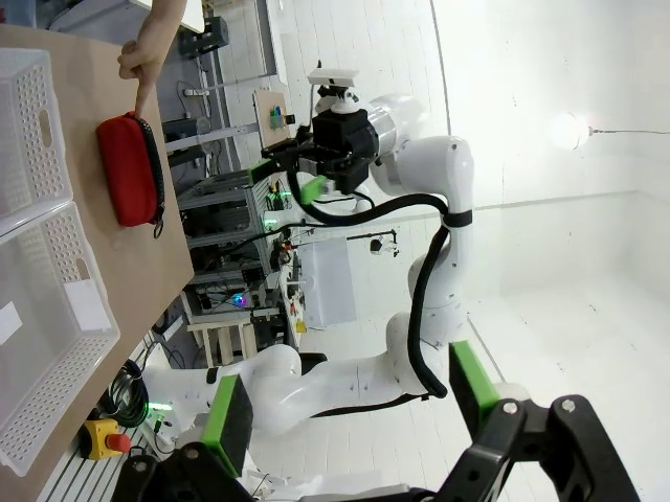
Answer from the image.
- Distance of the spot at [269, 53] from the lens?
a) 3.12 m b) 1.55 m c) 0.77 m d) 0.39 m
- a)
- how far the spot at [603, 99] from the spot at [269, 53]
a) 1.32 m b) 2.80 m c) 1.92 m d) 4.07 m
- d)
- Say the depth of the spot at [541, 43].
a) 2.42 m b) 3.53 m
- b)
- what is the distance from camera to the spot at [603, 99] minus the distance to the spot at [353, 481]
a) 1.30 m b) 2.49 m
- b)
